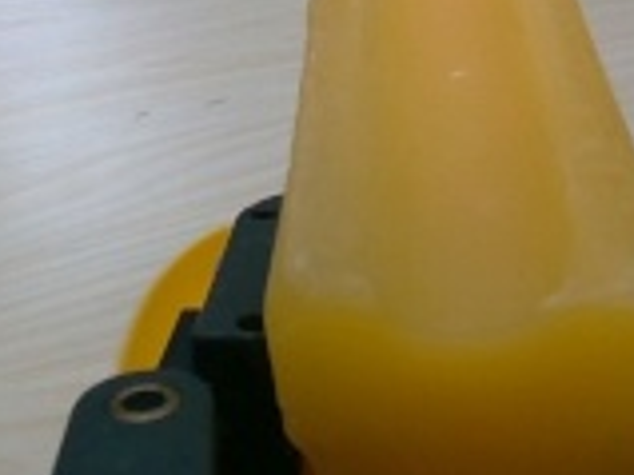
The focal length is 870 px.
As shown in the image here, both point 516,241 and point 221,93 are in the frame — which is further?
point 221,93

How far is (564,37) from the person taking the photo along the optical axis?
8.8cm

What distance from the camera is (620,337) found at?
6.1 cm

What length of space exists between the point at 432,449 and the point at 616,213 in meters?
0.024

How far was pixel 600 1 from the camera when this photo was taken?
495 mm

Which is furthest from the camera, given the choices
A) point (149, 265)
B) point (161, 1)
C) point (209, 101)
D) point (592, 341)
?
point (161, 1)

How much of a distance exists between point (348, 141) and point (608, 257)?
0.083 feet

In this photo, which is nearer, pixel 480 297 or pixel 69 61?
pixel 480 297

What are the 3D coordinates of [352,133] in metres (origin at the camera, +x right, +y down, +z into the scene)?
(0.003, -0.009, 0.079)

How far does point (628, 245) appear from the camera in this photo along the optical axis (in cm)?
6.6

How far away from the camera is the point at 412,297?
6.4 cm

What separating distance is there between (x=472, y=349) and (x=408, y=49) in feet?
0.124

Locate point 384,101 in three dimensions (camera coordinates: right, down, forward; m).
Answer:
(0.007, -0.013, 0.082)

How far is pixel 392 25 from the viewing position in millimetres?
91

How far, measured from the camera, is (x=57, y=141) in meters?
0.367

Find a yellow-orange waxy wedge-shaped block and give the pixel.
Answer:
(468,221)

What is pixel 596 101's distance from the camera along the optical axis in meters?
0.081
